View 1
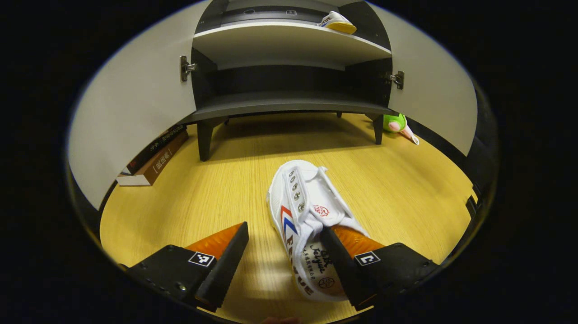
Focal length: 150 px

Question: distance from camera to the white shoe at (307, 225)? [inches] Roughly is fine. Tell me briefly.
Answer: The depth is 5 inches.

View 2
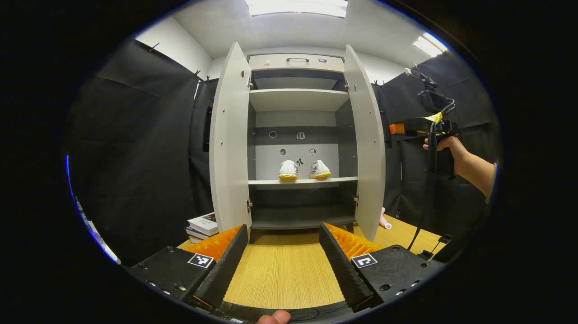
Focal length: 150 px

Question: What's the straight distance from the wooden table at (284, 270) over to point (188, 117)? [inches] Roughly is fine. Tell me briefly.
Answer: Best guess: 47 inches.

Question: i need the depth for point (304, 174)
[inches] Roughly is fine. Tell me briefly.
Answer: Its depth is about 33 inches.

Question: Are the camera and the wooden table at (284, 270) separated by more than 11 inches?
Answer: yes

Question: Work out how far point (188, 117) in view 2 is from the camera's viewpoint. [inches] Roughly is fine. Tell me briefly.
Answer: Its depth is about 33 inches.

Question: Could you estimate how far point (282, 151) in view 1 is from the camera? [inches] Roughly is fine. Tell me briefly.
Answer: Estimated at 12 inches.

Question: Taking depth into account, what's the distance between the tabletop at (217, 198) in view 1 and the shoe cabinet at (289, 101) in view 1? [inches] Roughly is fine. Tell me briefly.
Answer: 9 inches

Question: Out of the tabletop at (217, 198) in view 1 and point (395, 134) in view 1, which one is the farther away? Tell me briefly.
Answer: Looks like point (395, 134) in view 1.

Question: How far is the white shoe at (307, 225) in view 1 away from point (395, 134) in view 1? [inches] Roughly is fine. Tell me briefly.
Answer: Somewhere around 21 inches.

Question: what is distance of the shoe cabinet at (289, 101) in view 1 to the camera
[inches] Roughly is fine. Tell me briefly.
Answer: 9 inches from the camera.

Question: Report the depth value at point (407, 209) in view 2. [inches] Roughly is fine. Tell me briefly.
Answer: 34 inches.

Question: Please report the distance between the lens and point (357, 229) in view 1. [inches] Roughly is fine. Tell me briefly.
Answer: That's 5 inches.

